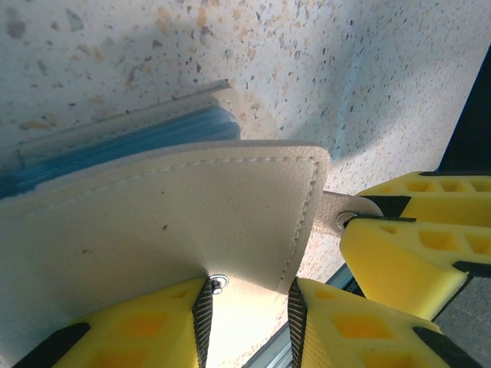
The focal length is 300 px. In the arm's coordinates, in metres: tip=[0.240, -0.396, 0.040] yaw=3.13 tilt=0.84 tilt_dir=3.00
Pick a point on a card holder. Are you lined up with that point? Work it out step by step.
Card holder: pixel (192, 222)
Going straight down, the gripper lands at: (249, 293)
Error right in the picture ≈ -0.014 m
Error up in the picture ≈ 0.034 m
Picture right, in the arm's axes = (cos(yaw), sin(yaw)) = (cos(3.13), sin(3.13)) = (-1.000, 0.012)
Picture up, in the arm's axes = (-sin(yaw), cos(yaw)) = (-0.012, -1.000)
Move = error right * picture right + error up * picture up = -0.014 * (-1.000, 0.012) + 0.034 * (-0.012, -1.000) = (0.014, -0.034) m
New position = tip + move = (0.240, -0.396) + (0.014, -0.034) = (0.254, -0.430) m
Length of the move = sqrt(0.014^2 + (-0.034)^2) = 0.037 m
Lined up (within 0.02 m)? 0.037 >= 0.02, so no
